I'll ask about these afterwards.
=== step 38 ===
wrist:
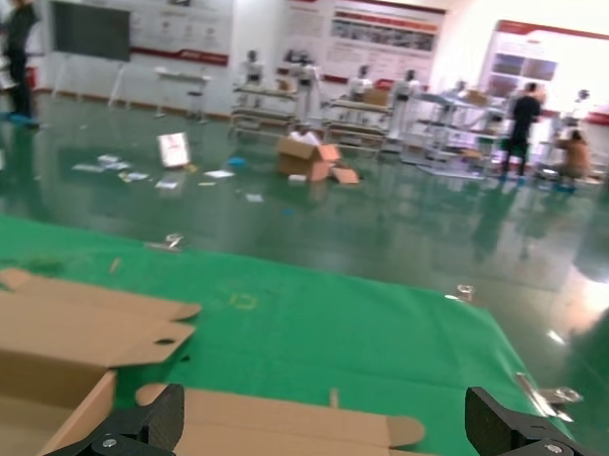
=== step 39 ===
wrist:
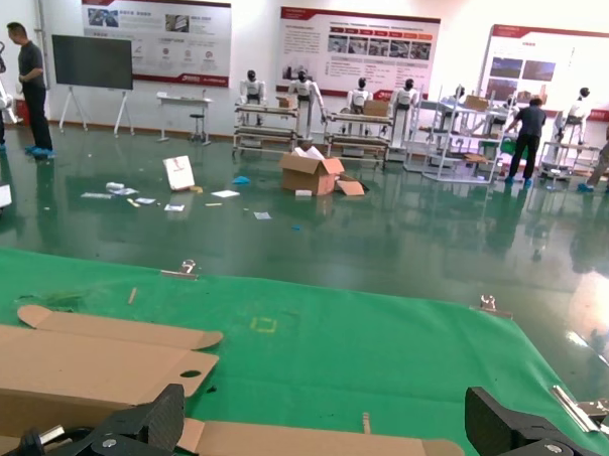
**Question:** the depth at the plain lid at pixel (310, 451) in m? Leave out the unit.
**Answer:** 0.41

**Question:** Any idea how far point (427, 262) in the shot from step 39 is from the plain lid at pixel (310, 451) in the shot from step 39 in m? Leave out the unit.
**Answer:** 2.25

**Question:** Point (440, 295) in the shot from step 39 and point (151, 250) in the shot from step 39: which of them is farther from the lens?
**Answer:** point (151, 250) in the shot from step 39

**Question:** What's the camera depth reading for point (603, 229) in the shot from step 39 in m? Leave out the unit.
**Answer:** 3.47

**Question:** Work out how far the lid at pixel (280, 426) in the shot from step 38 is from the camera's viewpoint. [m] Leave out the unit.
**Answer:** 0.41

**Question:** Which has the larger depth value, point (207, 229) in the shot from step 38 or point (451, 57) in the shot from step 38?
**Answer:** point (451, 57) in the shot from step 38

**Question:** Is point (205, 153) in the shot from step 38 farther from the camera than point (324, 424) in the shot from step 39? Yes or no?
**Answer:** Yes.

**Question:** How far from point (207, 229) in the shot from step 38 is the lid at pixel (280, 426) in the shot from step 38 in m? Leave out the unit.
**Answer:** 2.35

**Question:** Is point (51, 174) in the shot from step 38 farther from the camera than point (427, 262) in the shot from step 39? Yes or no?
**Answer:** Yes.

